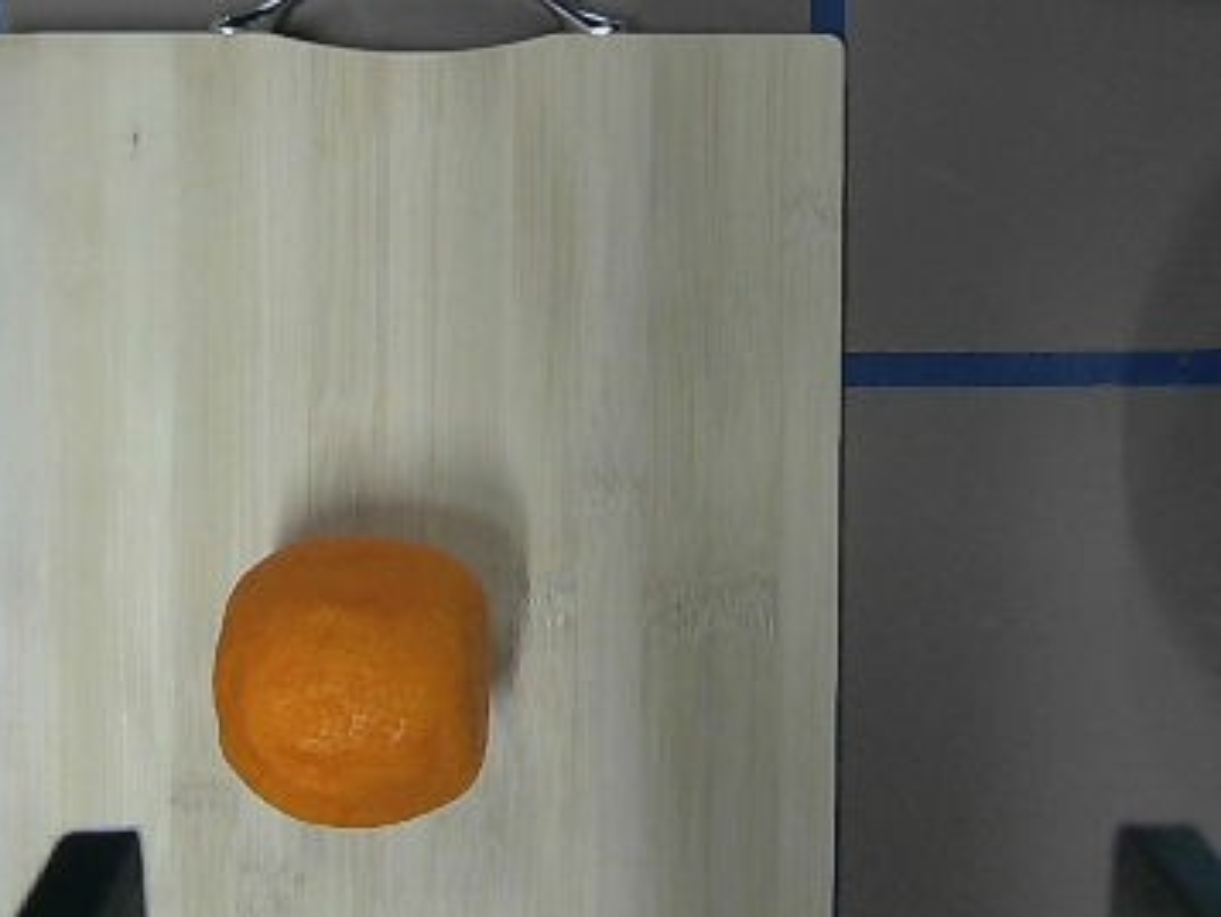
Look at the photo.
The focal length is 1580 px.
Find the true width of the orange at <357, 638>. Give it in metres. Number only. 0.069
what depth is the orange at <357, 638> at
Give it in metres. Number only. 0.386
